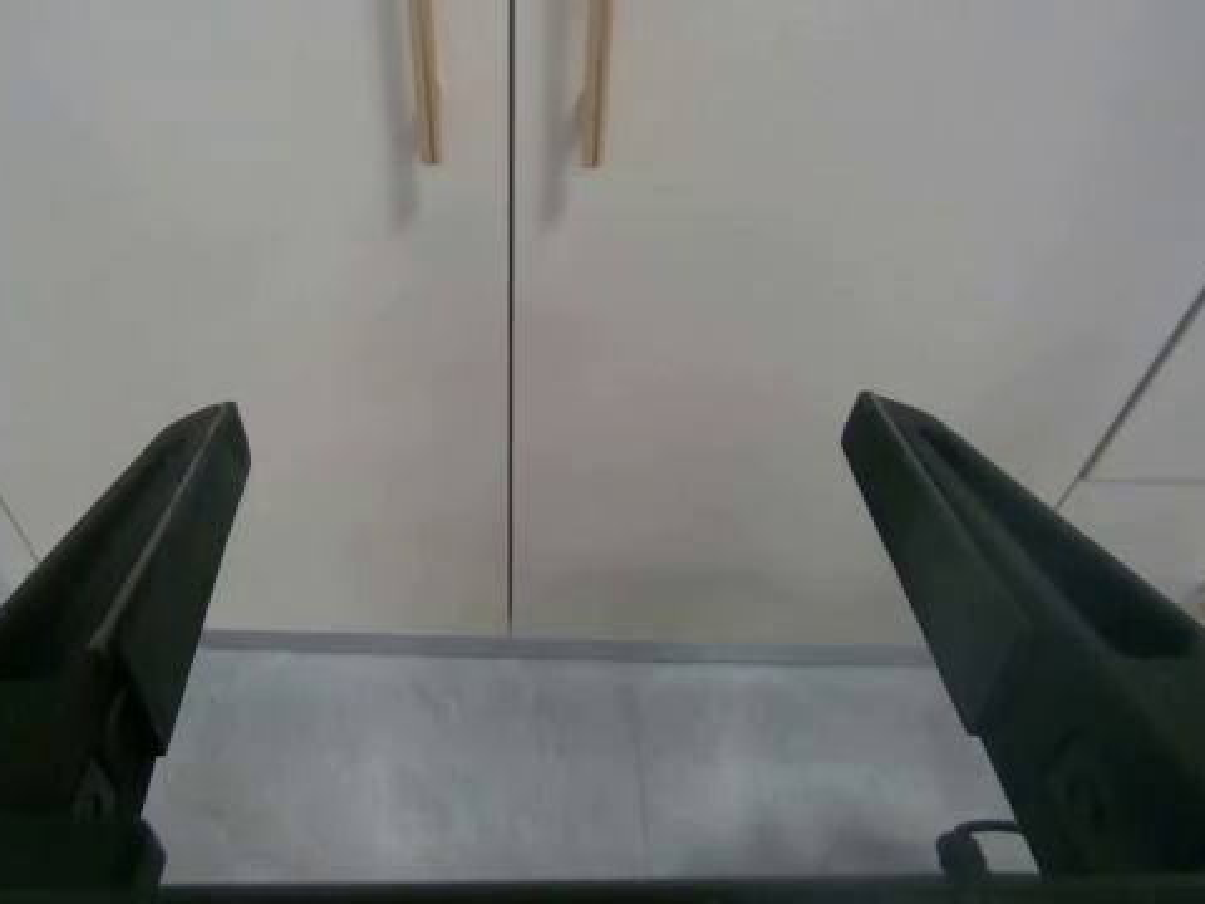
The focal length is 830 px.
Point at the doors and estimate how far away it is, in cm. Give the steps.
Position in the image: (744, 300)
Edge pixels: (518, 323), (1173, 323)
Apparent size = 1173 − 518 = 655 px
Real size ≈ 34.8 cm
Distance from the camera = focal length × real size / apparent size = 830 × 34.8 / 655 = 44.1 cm
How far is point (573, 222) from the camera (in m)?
0.40
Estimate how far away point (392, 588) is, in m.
0.63
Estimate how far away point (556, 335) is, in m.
0.45
